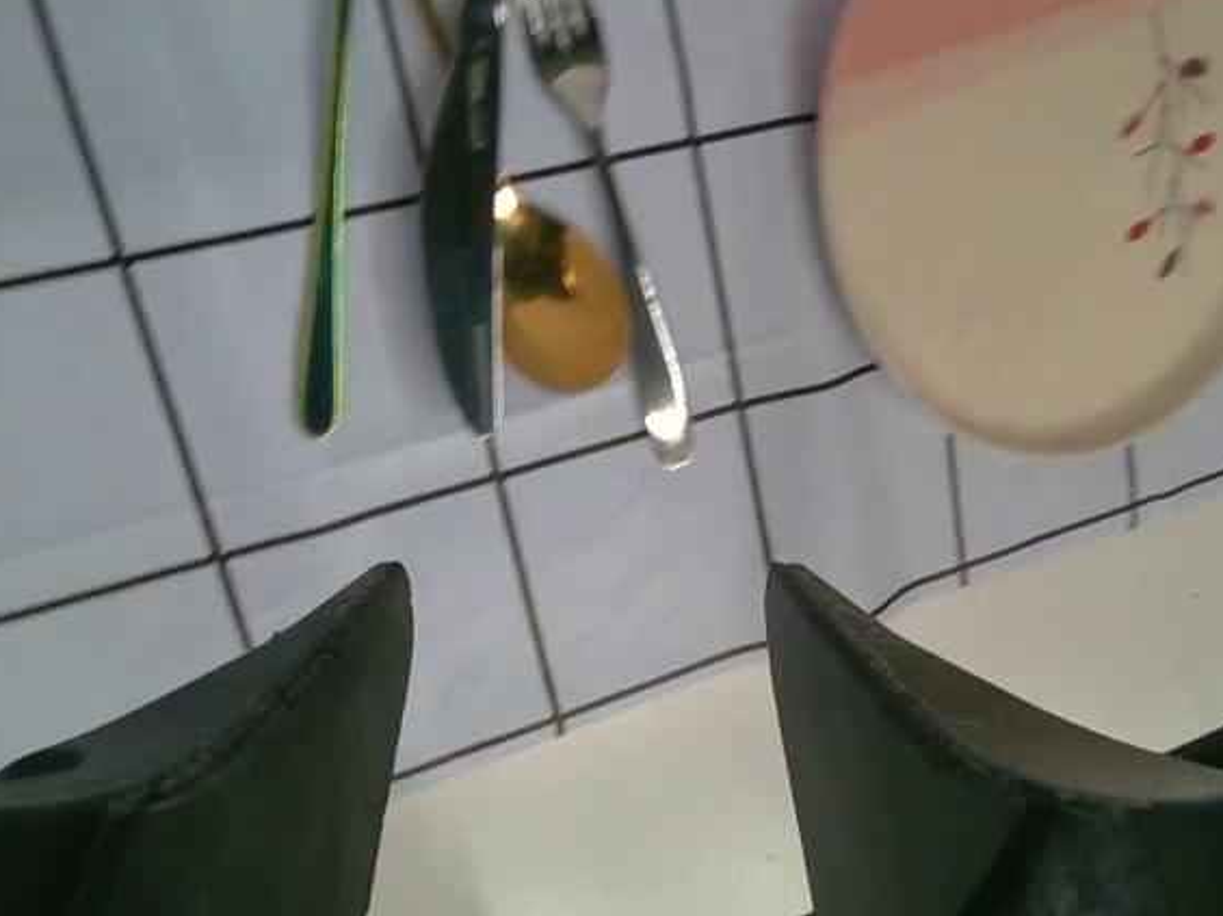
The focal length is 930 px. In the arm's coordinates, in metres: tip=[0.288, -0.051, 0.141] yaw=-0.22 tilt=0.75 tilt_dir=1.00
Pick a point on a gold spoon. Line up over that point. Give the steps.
Gold spoon: at (563, 293)
Where the gripper would land: (455, 452)
Offset right in the picture ~ 0.029 m
Offset up in the picture ~ 0.046 m
Picture right, in the arm's axes = (cos(yaw), sin(yaw)) = (cos(-0.22), sin(-0.22)) = (0.976, -0.218)
Picture up, in the arm's axes = (-sin(yaw), cos(yaw)) = (0.218, 0.976)
Move = offset right * picture right + offset up * picture up = 0.029 * (0.976, -0.218) + 0.046 * (0.218, 0.976) = (0.038, 0.039) m
New position = tip + move = (0.288, -0.051) + (0.038, 0.039) = (0.326, -0.012) m
Distance to move = sqrt(0.038**2 + 0.039**2) = 0.054 m
Lined up to begin with (within 0.02 m)? 0.054 >= 0.02, so no
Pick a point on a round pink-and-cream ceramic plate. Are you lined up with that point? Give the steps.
Round pink-and-cream ceramic plate: at (1068, 122)
Where the gripper would land: (455, 452)
Offset right in the picture ~ 0.211 m
Offset up in the picture ~ 0.102 m
Picture right, in the arm's axes = (cos(yaw), sin(yaw)) = (cos(-0.22), sin(-0.22)) = (0.976, -0.218)
Picture up, in the arm's axes = (-sin(yaw), cos(yaw)) = (0.218, 0.976)
Move = offset right * picture right + offset up * picture up = 0.211 * (0.976, -0.218) + 0.102 * (0.218, 0.976) = (0.228, 0.054) m
New position = tip + move = (0.288, -0.051) + (0.228, 0.054) = (0.516, 0.003) m
Distance to move = sqrt(0.228**2 + 0.054**2) = 0.234 m
Lined up (within 0.02 m)? 0.234 >= 0.02, so no
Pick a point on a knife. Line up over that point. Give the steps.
Knife: at (462, 260)
Where the gripper would land: (455, 452)
Offset right in the picture ~ 0.001 m
Offset up in the picture ~ 0.055 m
Picture right, in the arm's axes = (cos(yaw), sin(yaw)) = (cos(-0.22), sin(-0.22)) = (0.976, -0.218)
Picture up, in the arm's axes = (-sin(yaw), cos(yaw)) = (0.218, 0.976)
Move = offset right * picture right + offset up * picture up = 0.001 * (0.976, -0.218) + 0.055 * (0.218, 0.976) = (0.013, 0.053) m
New position = tip + move = (0.288, -0.051) + (0.013, 0.053) = (0.301, 0.002) m
Distance to move = sqrt(0.013**2 + 0.053**2) = 0.055 m
Lined up to begin with (within 0.02 m)? 0.055 >= 0.02, so no
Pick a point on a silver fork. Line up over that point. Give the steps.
Silver fork: at (570, 3)
Where the gripper would land: (455, 452)
Offset right in the picture ~ 0.036 m
Offset up in the picture ~ 0.127 m
Picture right, in the arm's axes = (cos(yaw), sin(yaw)) = (cos(-0.22), sin(-0.22)) = (0.976, -0.218)
Picture up, in the arm's axes = (-sin(yaw), cos(yaw)) = (0.218, 0.976)
Move = offset right * picture right + offset up * picture up = 0.036 * (0.976, -0.218) + 0.127 * (0.218, 0.976) = (0.063, 0.116) m
New position = tip + move = (0.288, -0.051) + (0.063, 0.116) = (0.351, 0.065) m
Distance to move = sqrt(0.063**2 + 0.116**2) = 0.132 m
Lined up to begin with (within 0.02 m)? 0.132 >= 0.02, so no
